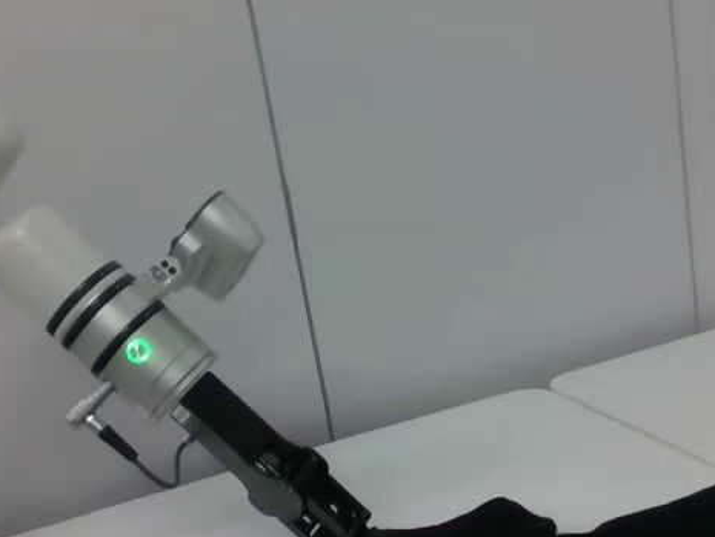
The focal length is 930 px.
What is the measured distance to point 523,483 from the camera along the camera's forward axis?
66.0cm

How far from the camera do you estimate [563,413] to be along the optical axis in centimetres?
77.9

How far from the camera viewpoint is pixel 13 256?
0.52 m

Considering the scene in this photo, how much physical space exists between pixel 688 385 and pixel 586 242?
172mm

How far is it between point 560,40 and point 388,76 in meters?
0.16

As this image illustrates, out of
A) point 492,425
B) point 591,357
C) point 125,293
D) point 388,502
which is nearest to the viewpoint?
point 125,293

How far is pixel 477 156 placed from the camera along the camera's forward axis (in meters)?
0.85

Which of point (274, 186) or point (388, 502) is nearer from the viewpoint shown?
point (388, 502)

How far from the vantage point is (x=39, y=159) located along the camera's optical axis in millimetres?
740

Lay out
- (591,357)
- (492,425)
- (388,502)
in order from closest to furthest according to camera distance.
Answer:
1. (388,502)
2. (492,425)
3. (591,357)

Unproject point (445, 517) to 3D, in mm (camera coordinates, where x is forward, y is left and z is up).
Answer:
(629, -59, -169)

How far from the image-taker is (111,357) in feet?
1.71

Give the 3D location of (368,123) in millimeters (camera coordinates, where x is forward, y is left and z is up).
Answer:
(812, -9, 125)

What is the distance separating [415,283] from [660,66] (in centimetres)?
30.4

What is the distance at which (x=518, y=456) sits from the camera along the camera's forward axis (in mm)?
710

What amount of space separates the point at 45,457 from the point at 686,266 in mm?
627

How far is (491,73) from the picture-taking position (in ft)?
2.74

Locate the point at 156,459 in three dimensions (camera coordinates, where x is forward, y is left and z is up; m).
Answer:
(0.803, 0.175, -0.166)

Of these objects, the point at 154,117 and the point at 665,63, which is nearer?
the point at 154,117

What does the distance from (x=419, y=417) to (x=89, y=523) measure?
0.956 feet

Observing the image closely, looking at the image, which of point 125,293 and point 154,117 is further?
point 154,117

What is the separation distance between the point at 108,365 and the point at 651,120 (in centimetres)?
58.7

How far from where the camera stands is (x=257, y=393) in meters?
0.83
